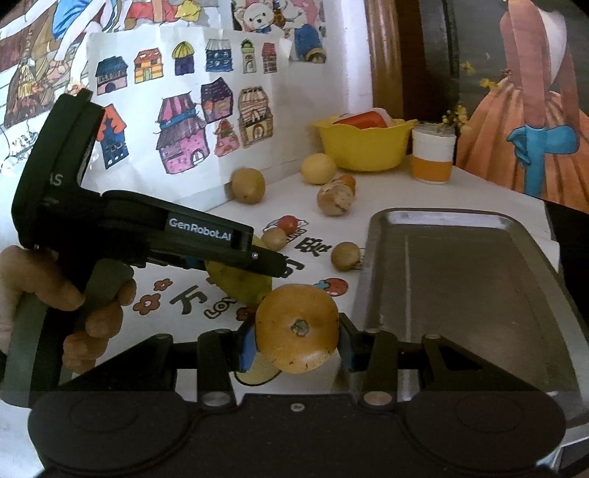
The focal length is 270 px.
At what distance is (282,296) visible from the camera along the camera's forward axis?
4.80 inches

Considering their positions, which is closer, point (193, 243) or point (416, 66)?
point (193, 243)

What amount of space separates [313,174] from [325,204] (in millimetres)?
128

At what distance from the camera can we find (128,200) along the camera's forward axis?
114 millimetres

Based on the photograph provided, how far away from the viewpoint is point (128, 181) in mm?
302

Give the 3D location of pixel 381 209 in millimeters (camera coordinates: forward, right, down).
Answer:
(373, 118, -62)

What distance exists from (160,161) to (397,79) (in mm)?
527

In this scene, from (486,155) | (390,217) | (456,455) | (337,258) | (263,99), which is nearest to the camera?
(456,455)

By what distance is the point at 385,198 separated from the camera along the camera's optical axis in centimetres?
40.4

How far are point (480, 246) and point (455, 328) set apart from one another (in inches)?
5.40

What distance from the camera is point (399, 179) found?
473mm

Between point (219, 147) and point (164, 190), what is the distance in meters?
0.105

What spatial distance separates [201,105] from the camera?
1.088 feet

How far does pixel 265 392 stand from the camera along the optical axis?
16.1cm

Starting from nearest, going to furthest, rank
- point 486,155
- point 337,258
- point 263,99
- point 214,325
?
1. point 214,325
2. point 337,258
3. point 263,99
4. point 486,155

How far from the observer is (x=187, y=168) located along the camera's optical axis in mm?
359

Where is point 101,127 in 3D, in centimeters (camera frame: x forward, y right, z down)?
(24.9, -24.4, -15.6)

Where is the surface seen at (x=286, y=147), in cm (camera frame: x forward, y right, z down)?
(50.2, -2.2, -20.5)

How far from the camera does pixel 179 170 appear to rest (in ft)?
1.155

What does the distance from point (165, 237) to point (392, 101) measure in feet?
2.013

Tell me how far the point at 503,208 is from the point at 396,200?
19.2 cm

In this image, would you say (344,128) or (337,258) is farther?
(344,128)

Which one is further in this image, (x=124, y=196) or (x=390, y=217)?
(x=390, y=217)
